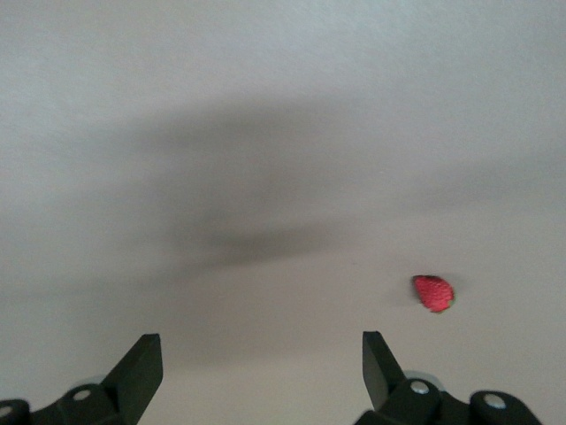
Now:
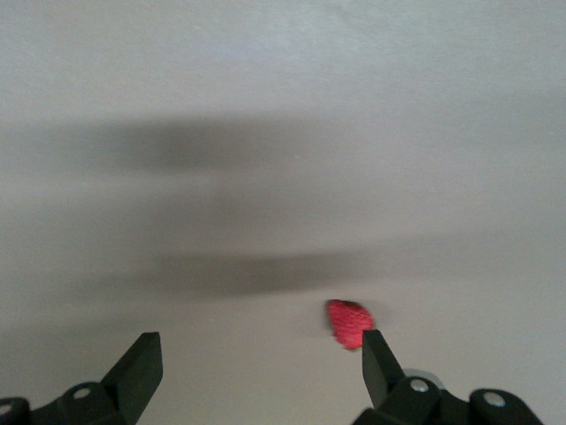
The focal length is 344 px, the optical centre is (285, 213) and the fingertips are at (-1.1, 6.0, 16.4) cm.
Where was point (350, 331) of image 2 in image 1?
[435, 298]
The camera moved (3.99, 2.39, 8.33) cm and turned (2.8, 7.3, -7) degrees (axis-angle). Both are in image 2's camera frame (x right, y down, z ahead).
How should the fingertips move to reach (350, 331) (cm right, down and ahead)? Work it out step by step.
Same point in image 1: (435, 298)
Lens distortion: small
Corrected for the turn = (435, 298) rotated by (-2.8, -7.3, 7) degrees = (375, 327)
Parallax in x = 375 − 350 = 25 px
Pixels from centre = 375 − 285 = 90 px
Depth = (focal length × move right − pixels from centre × move ahead) ÷ parallax = (344 × 3.99 − 90 × 8.33) ÷ 25 = (1372.56 − 749.7) ÷ 25 = 622.86 ÷ 25 = 24.9 cm
Right of the camera = (x − centre x) × depth ÷ focal length = (350 − 285) × 24.9 ÷ 344 = 4.7 cm
Down from the camera = (y − centre y) × depth ÷ focal length = (331 − 213) × 24.9 ÷ 344 = 8.5 cm
Offset = (right, down, depth) − fingertips = (4.7, 8.5, 24.9) − (-1.1, 6.0, 16.4) = (5.8, 2.5, 8.5) cm
Between the fingers? no
